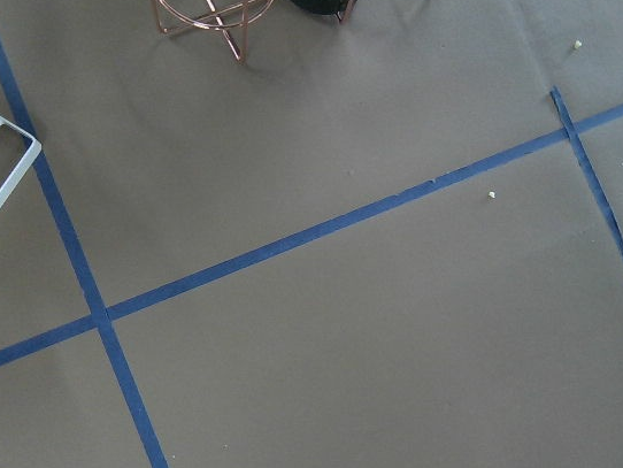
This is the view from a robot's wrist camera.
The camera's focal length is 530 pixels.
what is distance of the spot at (333, 246) to the camera
A) 0.742 m B) 0.218 m C) 0.402 m
Answer: C) 0.402 m
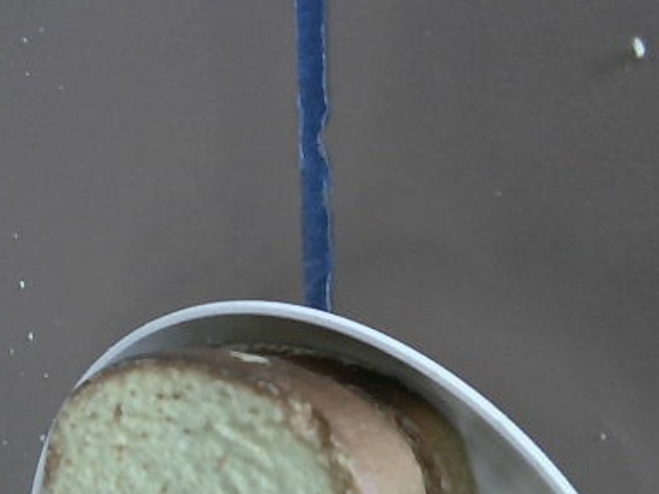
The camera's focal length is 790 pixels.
what is distance of the spot at (565, 210) to the camera
A) 0.184 m B) 0.851 m C) 0.396 m
Answer: A) 0.184 m
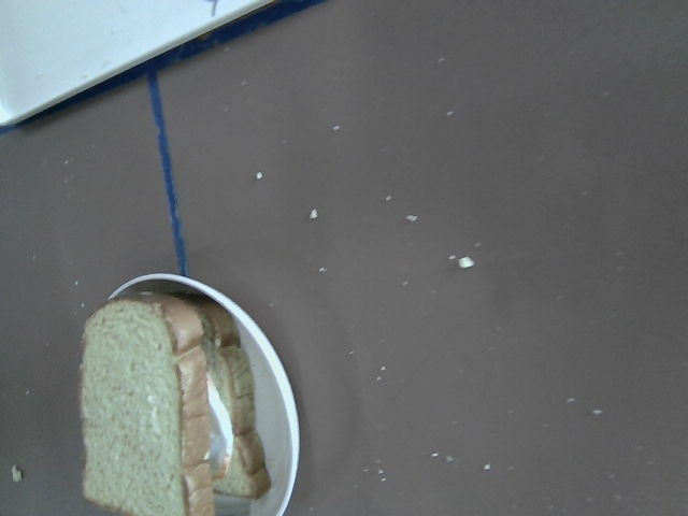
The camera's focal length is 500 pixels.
what is distance of the spot at (38, 98) to the camera
A) 0.842 m B) 1.723 m C) 0.411 m D) 0.201 m
Answer: C) 0.411 m
